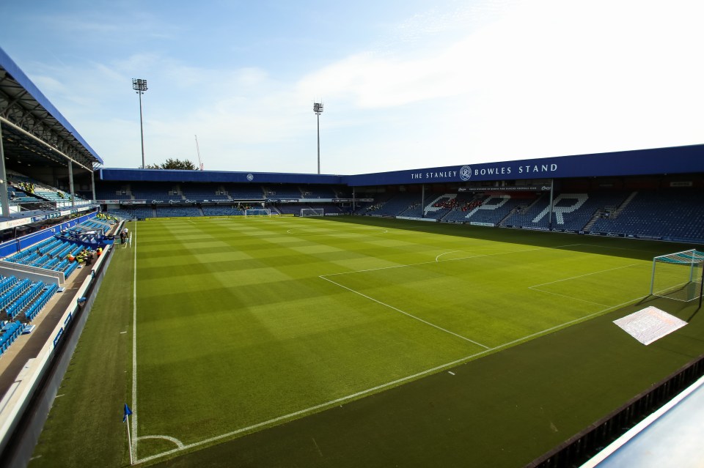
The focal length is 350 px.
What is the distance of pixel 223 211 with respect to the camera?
62.2 m

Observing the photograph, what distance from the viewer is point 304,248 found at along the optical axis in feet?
85.4

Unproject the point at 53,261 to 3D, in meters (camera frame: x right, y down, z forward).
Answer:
(-14.81, 1.35, 17.62)

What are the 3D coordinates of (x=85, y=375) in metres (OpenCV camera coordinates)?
(-6.20, 3.29, 8.25)

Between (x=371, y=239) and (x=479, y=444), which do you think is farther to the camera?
(x=371, y=239)

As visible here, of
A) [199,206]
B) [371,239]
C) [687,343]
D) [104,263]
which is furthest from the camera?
[199,206]

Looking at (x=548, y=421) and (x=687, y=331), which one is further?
(x=687, y=331)

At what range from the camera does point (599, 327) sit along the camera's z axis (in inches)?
429

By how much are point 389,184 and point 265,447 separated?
191ft

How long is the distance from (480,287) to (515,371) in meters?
7.41

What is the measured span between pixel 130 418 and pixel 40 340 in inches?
200

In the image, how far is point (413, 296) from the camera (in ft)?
46.4

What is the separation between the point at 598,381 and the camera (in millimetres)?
7789

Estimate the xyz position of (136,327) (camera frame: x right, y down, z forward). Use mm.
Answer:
(-6755, 2946, 11133)

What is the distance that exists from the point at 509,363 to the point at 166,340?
30.3 ft

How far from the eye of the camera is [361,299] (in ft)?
45.4

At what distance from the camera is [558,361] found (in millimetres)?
8711

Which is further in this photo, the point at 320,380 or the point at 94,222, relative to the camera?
the point at 94,222

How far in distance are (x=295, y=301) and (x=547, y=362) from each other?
28.0ft

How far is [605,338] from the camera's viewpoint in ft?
32.8

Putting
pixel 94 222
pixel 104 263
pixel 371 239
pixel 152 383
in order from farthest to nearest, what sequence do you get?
1. pixel 94 222
2. pixel 371 239
3. pixel 104 263
4. pixel 152 383

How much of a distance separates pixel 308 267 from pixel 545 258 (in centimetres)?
1457

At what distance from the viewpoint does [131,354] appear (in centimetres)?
934
